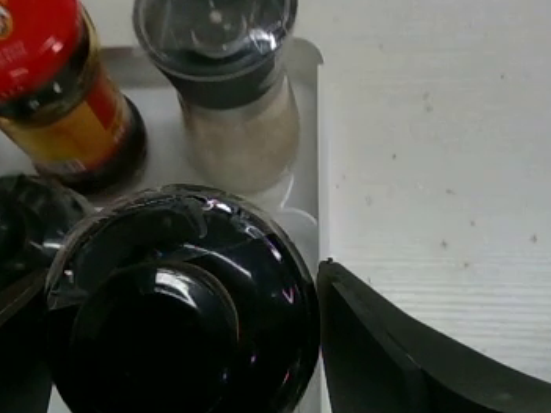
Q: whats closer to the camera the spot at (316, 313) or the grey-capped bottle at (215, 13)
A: The spot at (316, 313)
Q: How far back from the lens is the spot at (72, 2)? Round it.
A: 23 cm
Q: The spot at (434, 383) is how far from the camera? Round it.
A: 8 cm
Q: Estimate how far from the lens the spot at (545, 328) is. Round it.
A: 32 cm
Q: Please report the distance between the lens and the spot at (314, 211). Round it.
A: 34 cm
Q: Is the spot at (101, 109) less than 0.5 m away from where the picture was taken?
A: Yes
